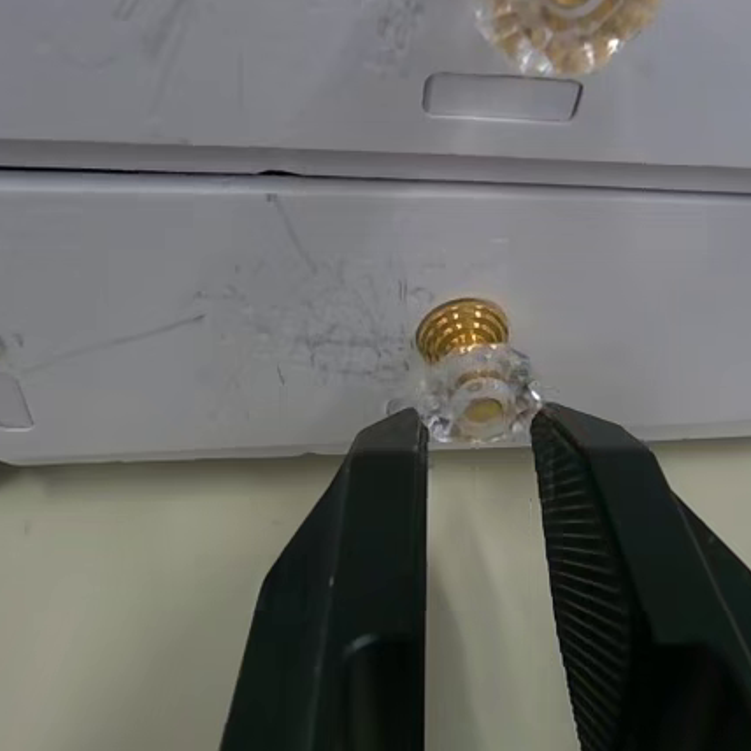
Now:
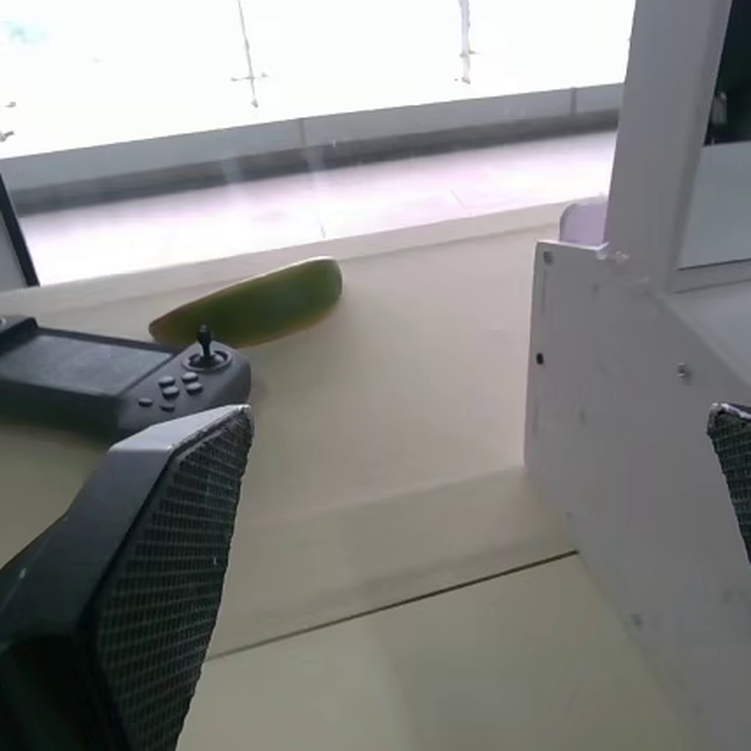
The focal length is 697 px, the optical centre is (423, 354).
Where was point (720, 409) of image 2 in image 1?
on the gripper
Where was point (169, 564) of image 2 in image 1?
on the gripper
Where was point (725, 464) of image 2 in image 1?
on the gripper
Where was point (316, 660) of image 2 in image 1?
out of view
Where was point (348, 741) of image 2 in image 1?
out of view
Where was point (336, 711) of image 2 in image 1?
out of view
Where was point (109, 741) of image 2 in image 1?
on the gripper
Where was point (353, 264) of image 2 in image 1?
out of view
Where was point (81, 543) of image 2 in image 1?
on the gripper
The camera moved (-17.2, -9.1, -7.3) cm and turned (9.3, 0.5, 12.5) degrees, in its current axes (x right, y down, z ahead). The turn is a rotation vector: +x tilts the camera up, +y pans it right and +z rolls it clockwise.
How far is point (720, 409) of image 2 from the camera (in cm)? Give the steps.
Same point in image 1: it moves with the camera, so can't triangulate
Estimated depth ≈ 10.3 cm
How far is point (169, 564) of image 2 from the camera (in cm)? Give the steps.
Same point in image 1: it moves with the camera, so can't triangulate
Estimated depth ≈ 7.0 cm
